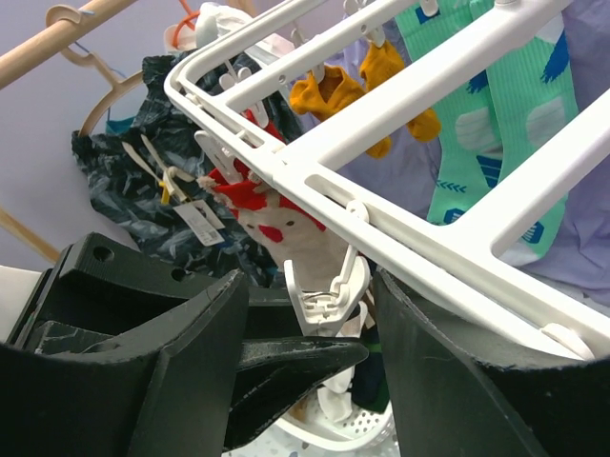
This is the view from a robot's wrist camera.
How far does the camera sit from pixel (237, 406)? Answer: About 15.4 cm.
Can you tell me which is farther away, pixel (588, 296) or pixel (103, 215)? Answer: Pixel (103, 215).
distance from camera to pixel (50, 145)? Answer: About 63.5 cm.
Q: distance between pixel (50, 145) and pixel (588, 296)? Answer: About 87.5 cm.
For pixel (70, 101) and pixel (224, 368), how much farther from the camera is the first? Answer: About 50.3 cm.
